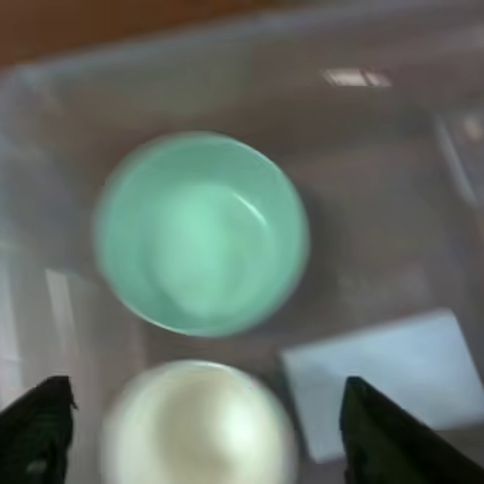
Query: Is the gripper lined up with the white bowl at column 198, row 429 to within 0.039 m? Reply YES or NO.
Result: NO
Query: how far is the hand from the teal bowl at column 203, row 241 at the finger tips
[metres]
Result: 0.207 m
Query: I need the approach-axis distance from the fingertips to the white bowl at column 198, row 429. [metres]
Result: 0.074 m
